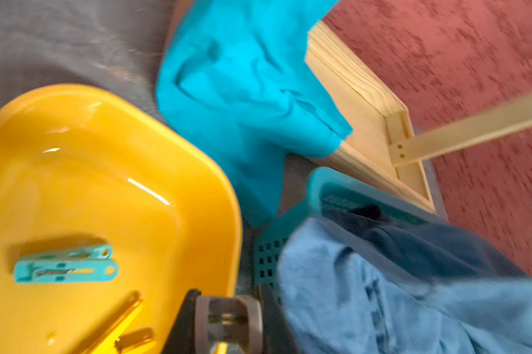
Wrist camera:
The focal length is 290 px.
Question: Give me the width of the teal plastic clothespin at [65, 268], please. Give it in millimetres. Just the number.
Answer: 20

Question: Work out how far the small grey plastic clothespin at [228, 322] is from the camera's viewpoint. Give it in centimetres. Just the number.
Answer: 7.5

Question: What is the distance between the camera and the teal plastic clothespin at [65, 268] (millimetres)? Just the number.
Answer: 175

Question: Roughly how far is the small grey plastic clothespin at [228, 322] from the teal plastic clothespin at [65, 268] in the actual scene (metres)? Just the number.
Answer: 0.143

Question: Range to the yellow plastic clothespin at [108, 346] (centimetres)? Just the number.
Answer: 18.0

